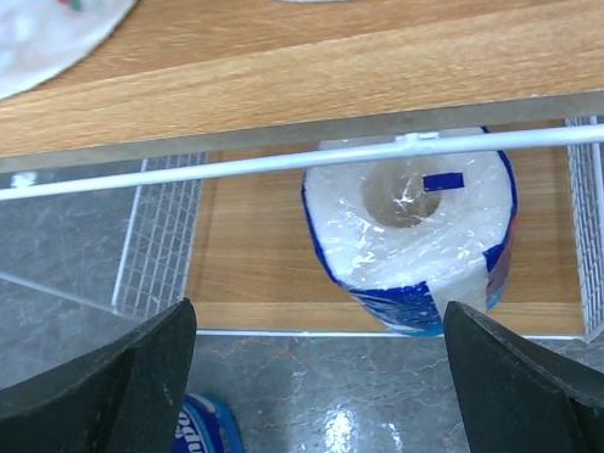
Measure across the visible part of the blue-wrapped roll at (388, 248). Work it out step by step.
Physical size: about 9.1 cm
Edge pixels: (317, 254), (511, 239)
Apparent size = sqrt((511 - 317)^2 + (254 - 239)^2) = 195 px
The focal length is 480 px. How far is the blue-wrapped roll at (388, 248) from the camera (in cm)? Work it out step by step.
Distance from the camera = focal length * physical size / apparent size = 480 * 9.1 / 195 = 22.4 cm
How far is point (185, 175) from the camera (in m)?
0.126
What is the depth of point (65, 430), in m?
0.074
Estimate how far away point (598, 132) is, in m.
0.093
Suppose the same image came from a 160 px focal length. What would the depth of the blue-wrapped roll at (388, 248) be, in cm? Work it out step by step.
Distance from the camera = focal length * physical size / apparent size = 160 * 9.1 / 195 = 7.5 cm
